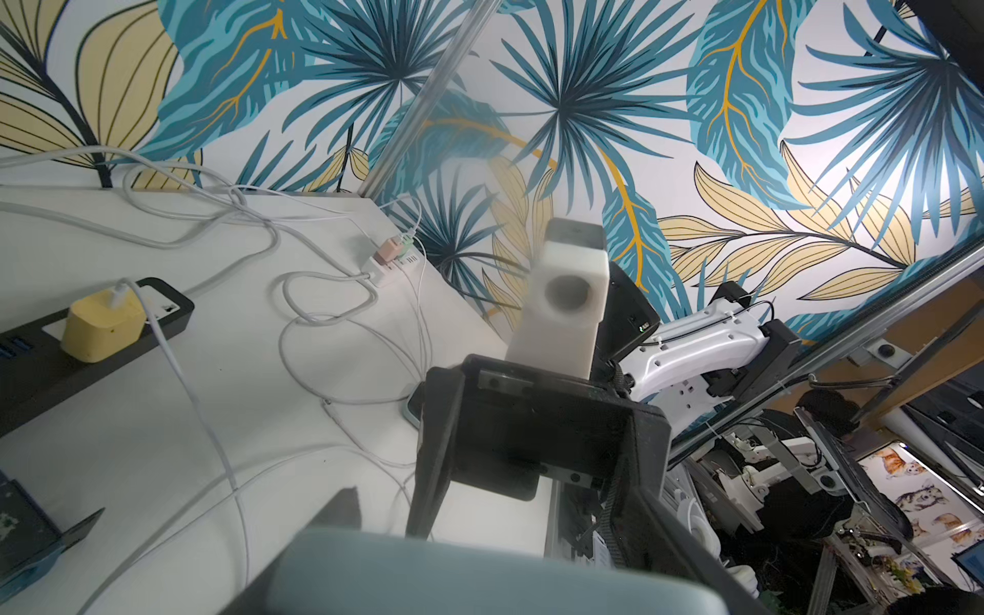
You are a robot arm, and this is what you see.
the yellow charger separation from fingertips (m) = 0.331
